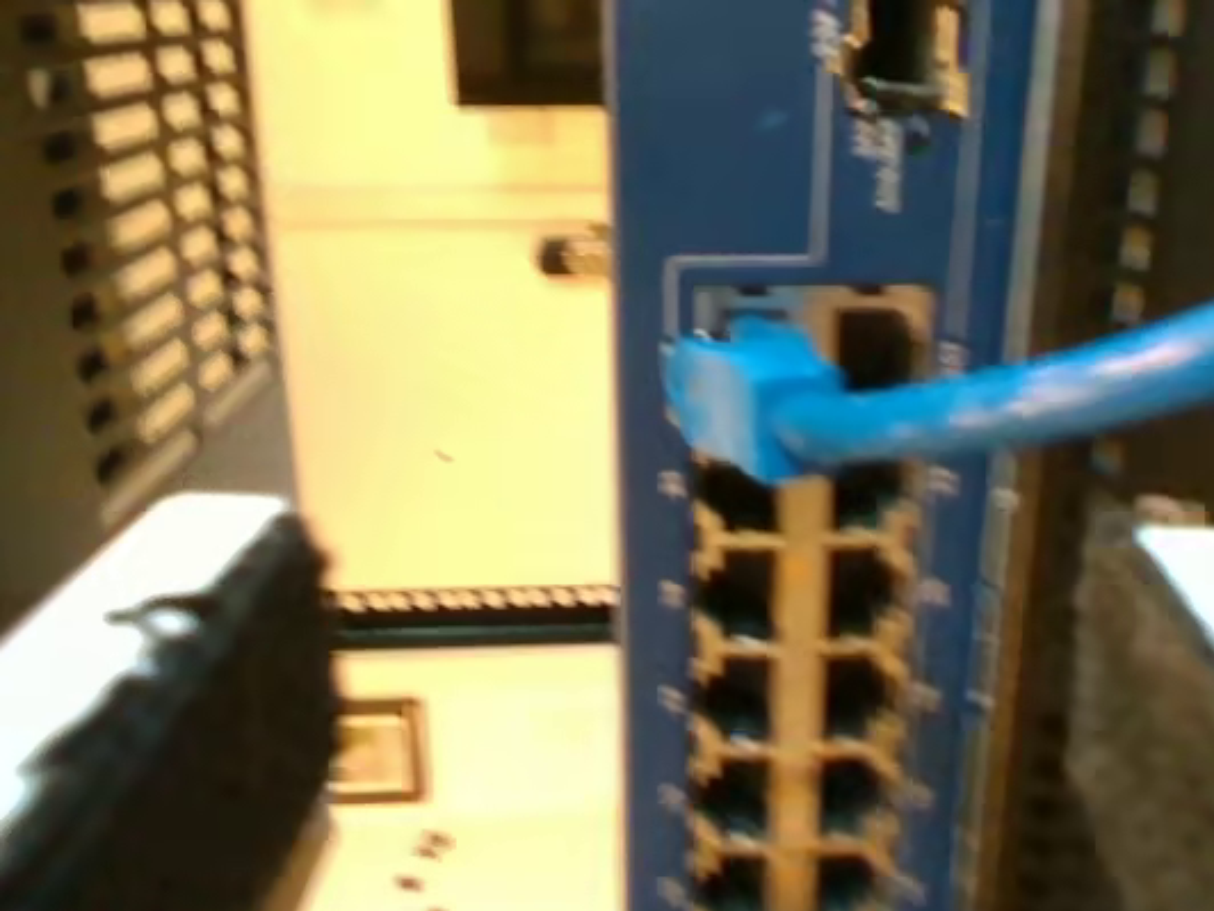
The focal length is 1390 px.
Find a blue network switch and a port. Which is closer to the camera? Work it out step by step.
Blue network switch: at (818, 154), depth ≈ 14.8 cm
Port: at (733, 797), depth ≈ 18.2 cm
Compare the depths: 14.8 < 18.2
Closer: blue network switch
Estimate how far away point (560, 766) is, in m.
3.212
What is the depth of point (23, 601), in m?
0.335
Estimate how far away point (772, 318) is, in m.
0.155
